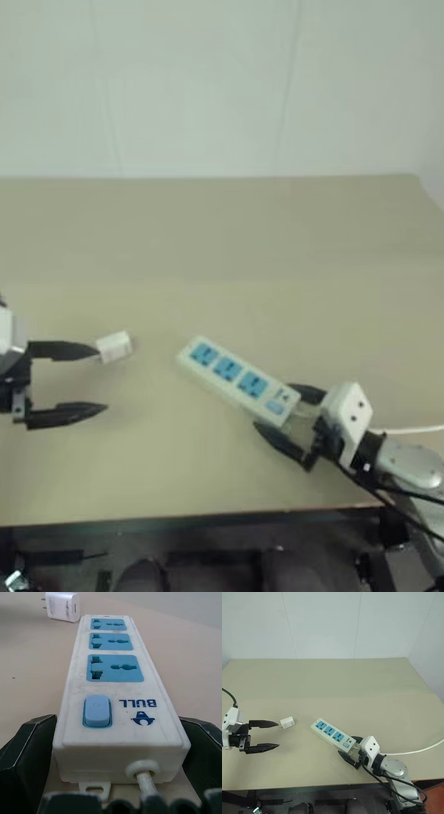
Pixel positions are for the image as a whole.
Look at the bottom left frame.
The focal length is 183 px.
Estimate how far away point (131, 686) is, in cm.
9.5
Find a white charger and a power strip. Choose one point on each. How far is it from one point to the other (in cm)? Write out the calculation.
White charger: at (61, 606), depth: about 26.8 cm
Power strip: at (117, 707), depth: about 8.3 cm
Difference in the image plane: about 15.6 cm
Depth difference = 26.8 - 8.3 = 18.5 cm
Straight-line distance = sqrt(difference in the image plane^2 + depth difference^2) = sqrt(15.6^2 + 18.5^2) = 24.2 cm
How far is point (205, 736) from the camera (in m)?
0.071
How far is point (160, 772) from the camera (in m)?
0.078
